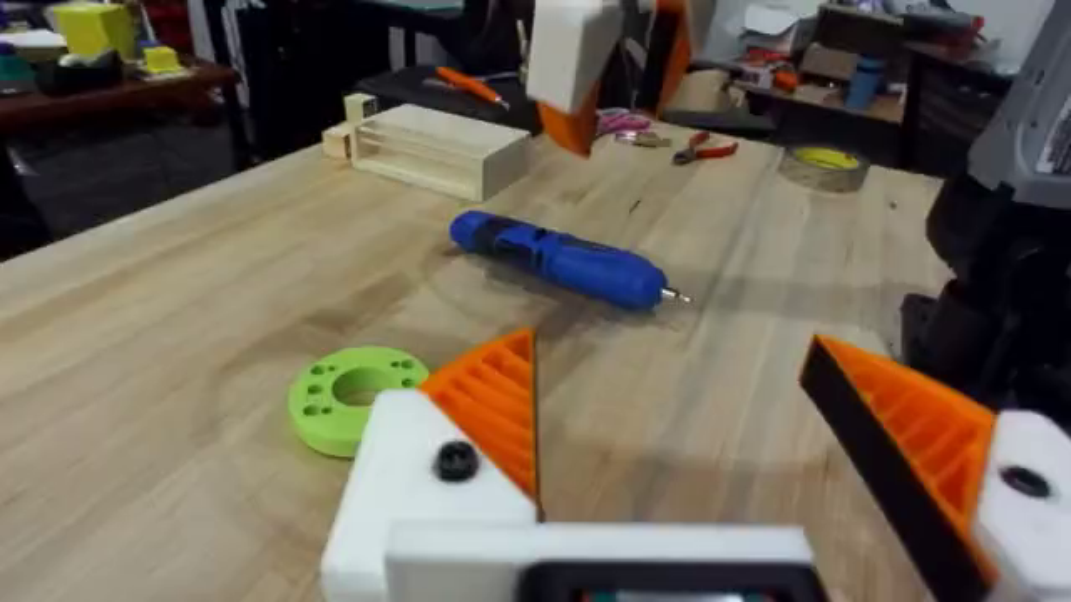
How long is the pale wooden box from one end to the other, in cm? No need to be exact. 21
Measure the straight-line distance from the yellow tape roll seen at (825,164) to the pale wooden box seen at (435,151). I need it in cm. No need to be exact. 49
